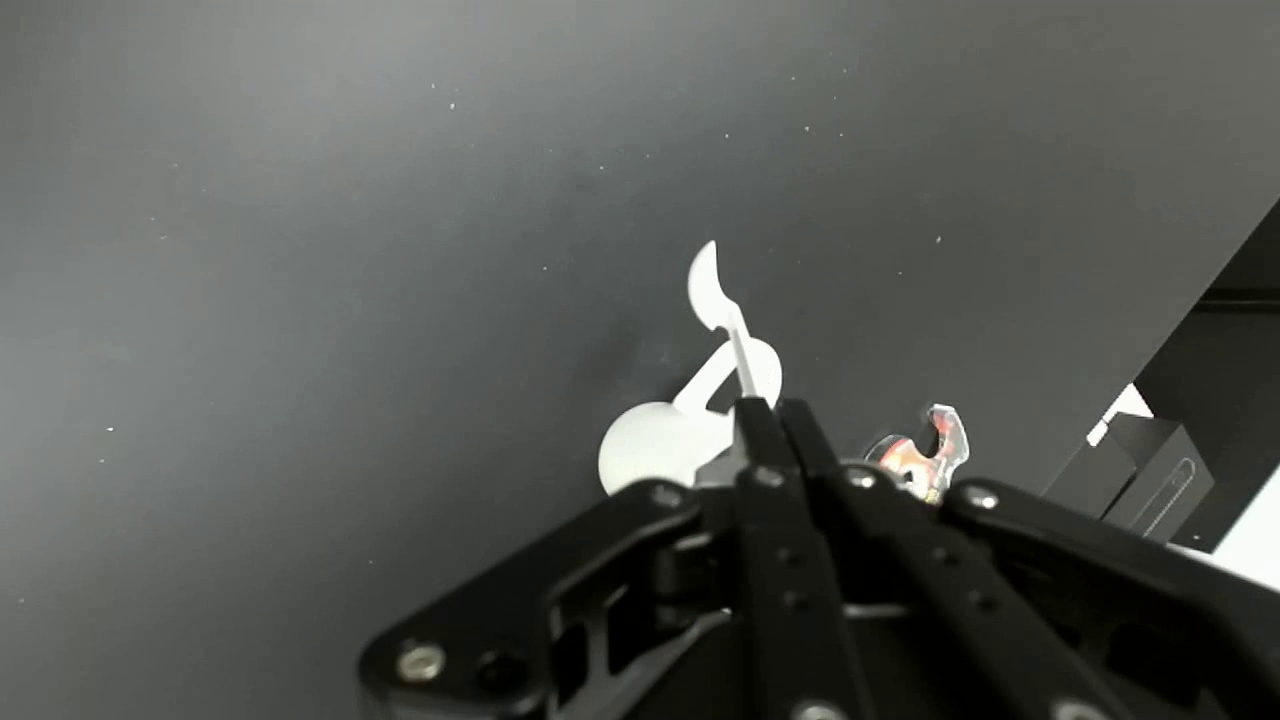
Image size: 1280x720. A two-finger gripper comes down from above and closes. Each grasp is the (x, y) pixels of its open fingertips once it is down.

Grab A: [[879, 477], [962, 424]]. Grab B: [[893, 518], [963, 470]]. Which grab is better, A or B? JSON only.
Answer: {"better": "A", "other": "misses"}

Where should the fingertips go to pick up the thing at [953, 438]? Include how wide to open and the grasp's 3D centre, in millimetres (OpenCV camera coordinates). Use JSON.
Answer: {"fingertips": [[906, 419], [934, 490]], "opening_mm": 59, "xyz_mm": [192, 64, 512]}

